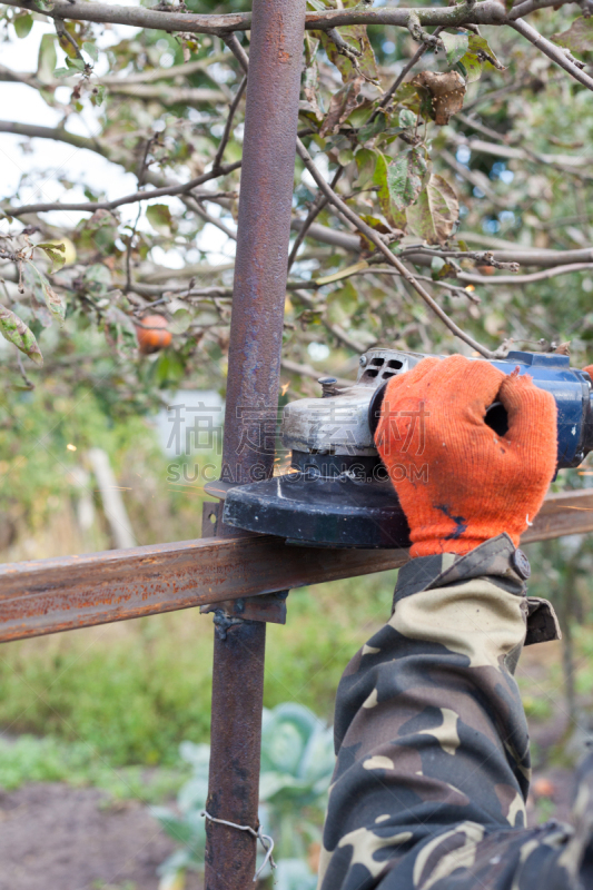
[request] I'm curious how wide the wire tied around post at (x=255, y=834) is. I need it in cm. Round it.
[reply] 4 cm
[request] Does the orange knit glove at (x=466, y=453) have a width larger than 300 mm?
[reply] no
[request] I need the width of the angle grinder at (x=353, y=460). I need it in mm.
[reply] 127 mm
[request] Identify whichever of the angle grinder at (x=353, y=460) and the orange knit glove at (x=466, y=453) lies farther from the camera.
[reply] the angle grinder
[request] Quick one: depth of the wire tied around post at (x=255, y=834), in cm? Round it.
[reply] 67 cm
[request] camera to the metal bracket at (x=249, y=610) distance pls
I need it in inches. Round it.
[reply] 26 in
